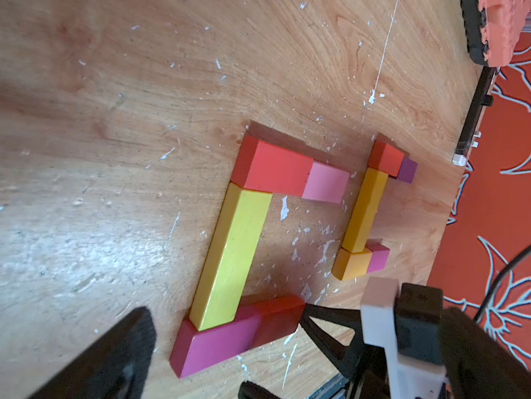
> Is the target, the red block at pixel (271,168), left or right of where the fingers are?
left
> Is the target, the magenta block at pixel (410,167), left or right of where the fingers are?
right
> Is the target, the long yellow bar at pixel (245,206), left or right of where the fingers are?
left
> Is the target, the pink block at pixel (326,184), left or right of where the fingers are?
right
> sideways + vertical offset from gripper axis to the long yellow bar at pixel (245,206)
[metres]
0.031m left and 0.023m down
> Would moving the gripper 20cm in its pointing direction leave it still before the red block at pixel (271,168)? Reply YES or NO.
NO
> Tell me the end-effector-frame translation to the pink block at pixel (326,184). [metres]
0.027m right, 0.044m down and 0.148m forward
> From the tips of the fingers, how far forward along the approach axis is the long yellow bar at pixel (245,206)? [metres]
approximately 0.091m
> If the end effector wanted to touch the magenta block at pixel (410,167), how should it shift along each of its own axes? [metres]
0.152m right, 0.097m down and 0.274m forward
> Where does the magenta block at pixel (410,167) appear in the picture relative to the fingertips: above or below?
above
